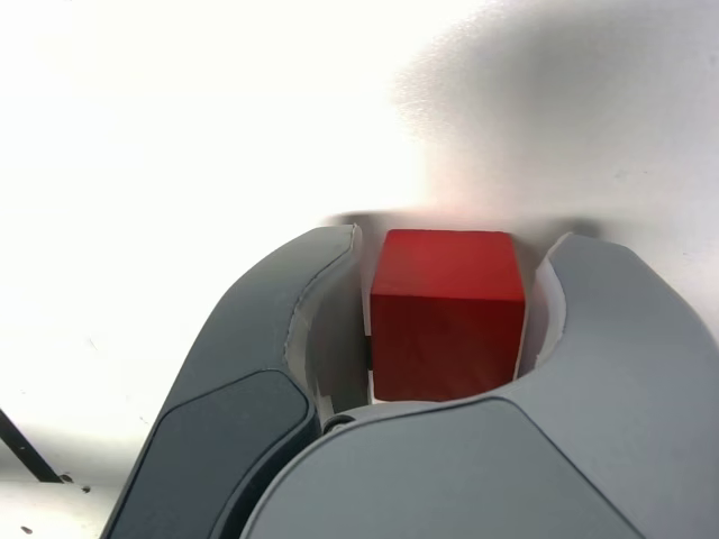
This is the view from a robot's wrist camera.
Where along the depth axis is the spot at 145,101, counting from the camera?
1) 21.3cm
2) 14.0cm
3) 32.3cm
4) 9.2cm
2

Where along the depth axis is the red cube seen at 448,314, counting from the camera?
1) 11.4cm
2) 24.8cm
1

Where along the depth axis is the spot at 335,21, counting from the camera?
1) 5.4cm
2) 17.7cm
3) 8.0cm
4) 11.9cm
4

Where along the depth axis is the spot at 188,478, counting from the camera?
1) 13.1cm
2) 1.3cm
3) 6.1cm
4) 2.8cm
3

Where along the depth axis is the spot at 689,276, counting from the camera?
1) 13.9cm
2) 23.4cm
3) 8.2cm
1

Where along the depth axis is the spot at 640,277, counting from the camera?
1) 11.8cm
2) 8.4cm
2

